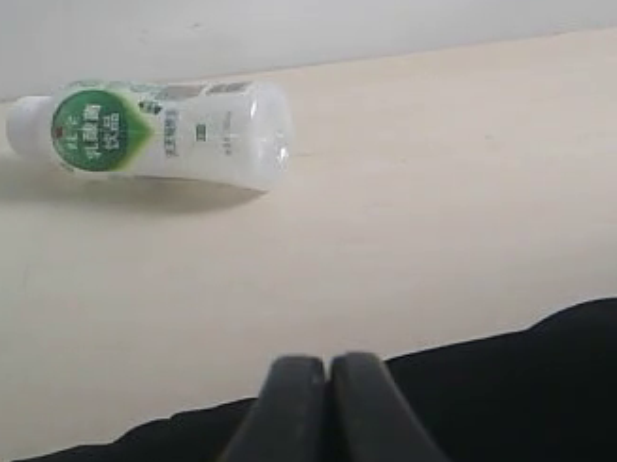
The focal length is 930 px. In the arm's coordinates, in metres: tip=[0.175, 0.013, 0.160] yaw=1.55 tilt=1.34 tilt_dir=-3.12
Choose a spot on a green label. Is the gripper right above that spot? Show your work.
Green label: pixel (97, 131)
Where the gripper would land: below the picture
Offset right in the picture ≈ -0.142 m
Offset up in the picture ≈ 0.357 m
Picture right, in the arm's axes = (cos(yaw), sin(yaw)) = (cos(1.55), sin(1.55)) = (0.021, 1.000)
Picture up, in the arm's axes = (-sin(yaw), cos(yaw)) = (-1.000, 0.021)
Move = offset right * picture right + offset up * picture up = -0.142 * (0.021, 1.000) + 0.357 * (-1.000, 0.021) = (-0.360, -0.135) m
Goal = tip + move = (0.175, 0.013) + (-0.360, -0.135) = (-0.185, -0.122) m
Distance to move = sqrt((-0.360)^2 + (-0.135)^2) = 0.384 m
Lined up (within 0.02 m)? 0.384 >= 0.02, so no
